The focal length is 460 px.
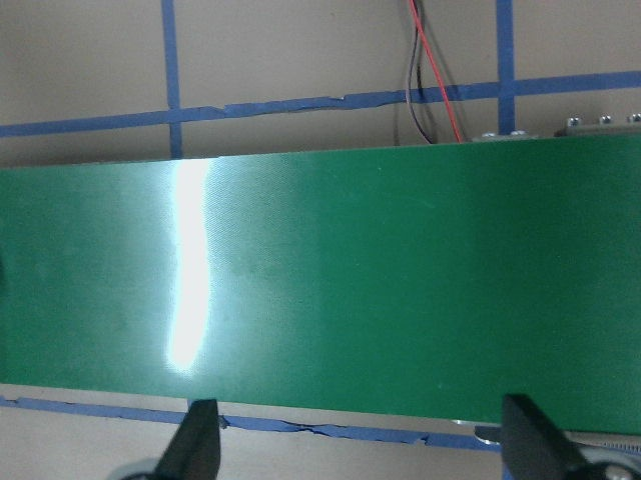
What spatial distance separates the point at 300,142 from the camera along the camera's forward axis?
1.111ft

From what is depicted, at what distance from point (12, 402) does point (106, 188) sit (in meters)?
0.29

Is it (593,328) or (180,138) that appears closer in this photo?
(593,328)

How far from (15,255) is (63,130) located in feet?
0.41

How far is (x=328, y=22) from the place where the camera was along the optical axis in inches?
12.82

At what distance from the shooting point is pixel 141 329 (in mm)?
309

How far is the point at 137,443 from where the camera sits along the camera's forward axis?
1.336 ft

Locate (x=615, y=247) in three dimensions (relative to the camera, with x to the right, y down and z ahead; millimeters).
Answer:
(140, 4, 222)

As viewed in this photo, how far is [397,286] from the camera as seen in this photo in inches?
10.04

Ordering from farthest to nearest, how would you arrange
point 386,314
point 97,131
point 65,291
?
1. point 97,131
2. point 65,291
3. point 386,314

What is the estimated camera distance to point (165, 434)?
397mm

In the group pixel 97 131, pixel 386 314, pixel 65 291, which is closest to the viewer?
pixel 386 314

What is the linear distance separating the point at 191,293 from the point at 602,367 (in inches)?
9.17

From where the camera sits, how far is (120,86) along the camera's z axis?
38.4 centimetres

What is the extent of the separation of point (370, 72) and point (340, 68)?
2.2 centimetres

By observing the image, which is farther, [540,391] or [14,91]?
[14,91]

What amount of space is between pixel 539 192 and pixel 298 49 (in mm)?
198

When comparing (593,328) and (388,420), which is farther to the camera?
(388,420)

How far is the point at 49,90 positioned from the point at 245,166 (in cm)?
25.2

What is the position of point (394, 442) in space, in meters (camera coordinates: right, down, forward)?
(0.050, 0.147, 0.334)

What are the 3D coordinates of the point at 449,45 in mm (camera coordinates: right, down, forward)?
(81, -127, 302)

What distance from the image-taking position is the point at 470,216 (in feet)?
0.79

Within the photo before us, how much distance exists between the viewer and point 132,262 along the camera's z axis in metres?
0.31
